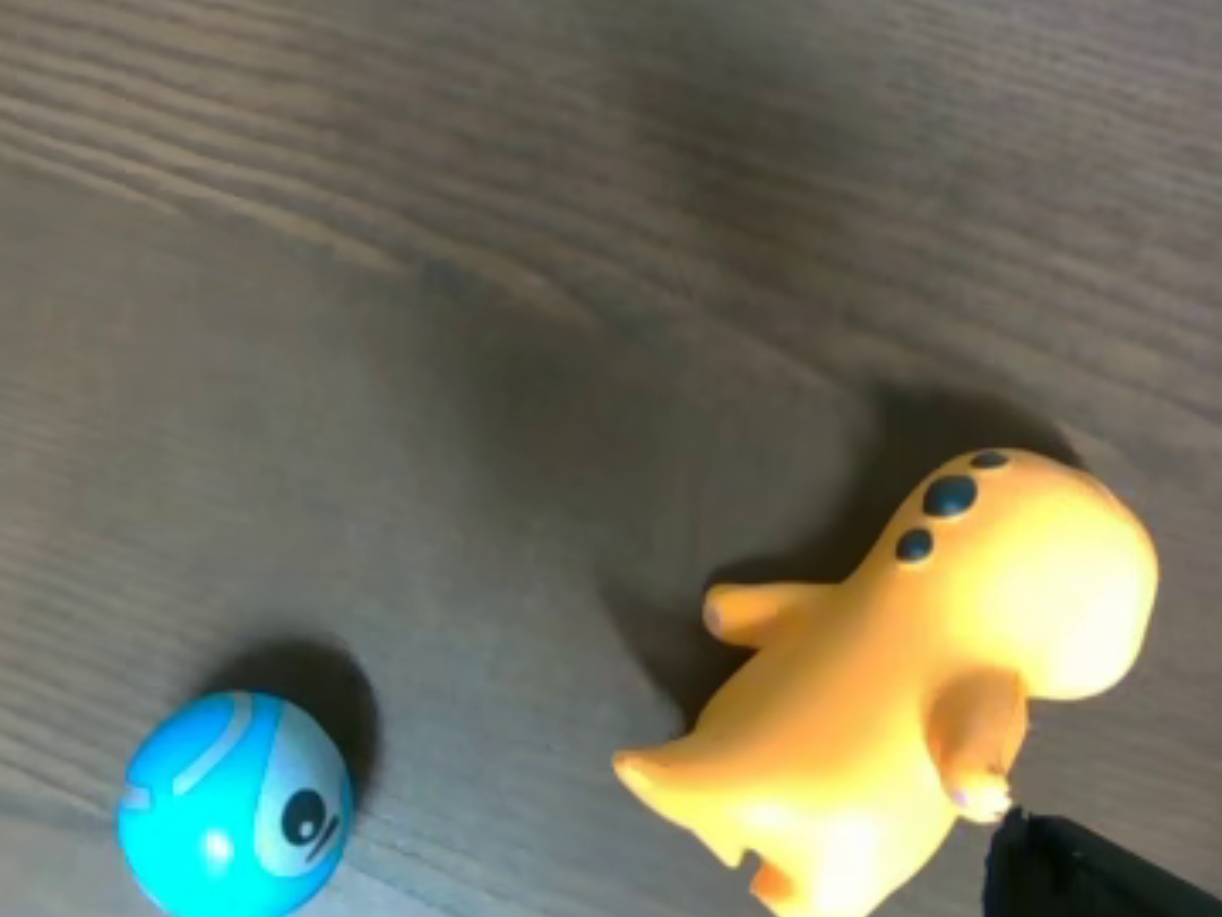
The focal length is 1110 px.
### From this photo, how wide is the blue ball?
6 cm

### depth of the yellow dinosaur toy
26 cm

